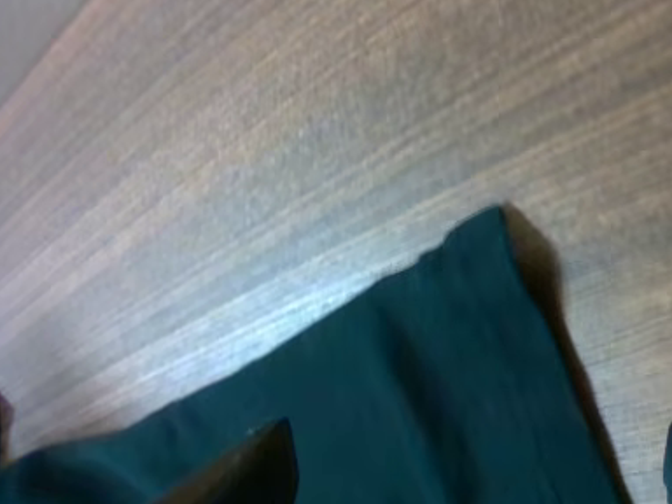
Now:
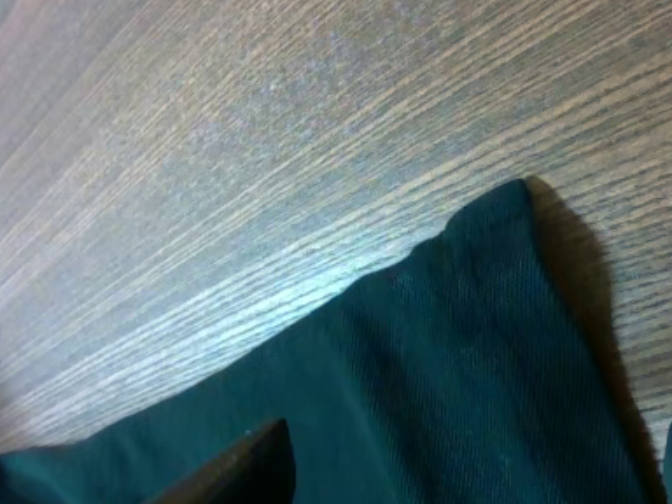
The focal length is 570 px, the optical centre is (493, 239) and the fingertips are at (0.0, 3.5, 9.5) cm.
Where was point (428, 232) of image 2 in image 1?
[431, 244]
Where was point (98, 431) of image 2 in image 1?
[144, 417]
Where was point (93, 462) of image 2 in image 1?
[144, 440]
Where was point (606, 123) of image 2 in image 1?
[556, 166]
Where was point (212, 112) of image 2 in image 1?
[247, 151]
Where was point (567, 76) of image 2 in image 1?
[530, 133]
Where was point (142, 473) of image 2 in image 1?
[190, 446]
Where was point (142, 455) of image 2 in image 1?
[189, 431]
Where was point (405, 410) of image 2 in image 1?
[416, 379]
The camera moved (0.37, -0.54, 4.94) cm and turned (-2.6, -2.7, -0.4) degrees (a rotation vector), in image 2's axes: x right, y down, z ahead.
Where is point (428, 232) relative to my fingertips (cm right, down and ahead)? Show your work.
Match in image 1: (431, 244)
Lens distortion: small
Without the rotation = (431, 244) rotated by (2.6, 2.7, 0.4) degrees = (458, 218)
Disparity in x = 458 - 428 = 30 px
Pixels from centre = 458 - 493 = -35 px
Depth = (focal length * move right - pixels from centre * move ahead) / disparity = (570 * 0.37 - (-35) * 4.94) / 30 = (210.9 - (-172.9)) / 30 = 383.8 / 30 = 12.8 cm
Right of the camera = (x - centre x) * depth / focal length = (428 - 493) * 12.8 / 570 = -1.5 cm
Down from the camera = (y - centre y) * depth / focal length = (232 - 239) * 12.8 / 570 = -0.2 cm
Offset = (right, down, depth) - fingertips = (-1.5, -0.2, 12.8) - (0.0, 3.5, 9.5) = (-1.5, -3.7, 3.3) cm
Would the fingertips close on that exact spot? no
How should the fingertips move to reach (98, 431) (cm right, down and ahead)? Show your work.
Match in image 1: (144, 417)
Lens distortion: small
Without the rotation = (144, 417) rotated by (2.6, 2.7, 0.4) degrees = (183, 382)
Disparity in x = 183 - 98 = 85 px
Pixels from centre = 183 - 493 = -310 px
Depth = (focal length * move right - pixels from centre * move ahead) / disparity = (570 * 0.37 - (-310) * 4.94) / 85 = (210.9 - (-1531.4)) / 85 = 1742.3 / 85 = 20.5 cm
Right of the camera ≈ -14.4 cm
Down from the camera ≈ 7.0 cm
Offset = (right, down, depth) - fingertips = (-14.4, 7.0, 20.5) - (0.0, 3.5, 9.5) = (-14.4, 3.5, 11.0) cm
Would the fingertips close on that exact spot? no
